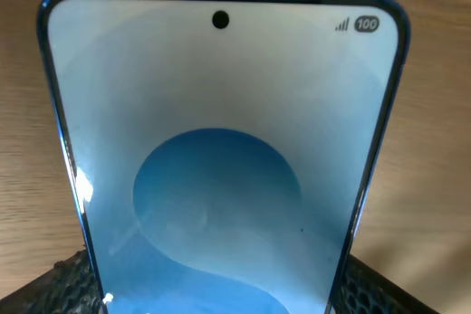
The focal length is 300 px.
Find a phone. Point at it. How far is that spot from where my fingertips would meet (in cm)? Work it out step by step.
Where the fingertips would meet: at (222, 267), depth ≈ 9.5 cm
Phone: at (223, 96), depth ≈ 6.7 cm
Forward = object depth − fingertip depth = 6.7 − 9.5 = -2.8 cm
Right of the fingertips ≈ 0.1 cm
Down from the fingertips ≈ -4.9 cm
Total distance = √(forward² + right² + down²) = √((-2.8)² + 0.1² + (-4.9)²) = 5.6 cm
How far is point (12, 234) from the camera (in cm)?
17.8
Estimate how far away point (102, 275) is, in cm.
8.6
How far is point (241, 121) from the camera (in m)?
0.069
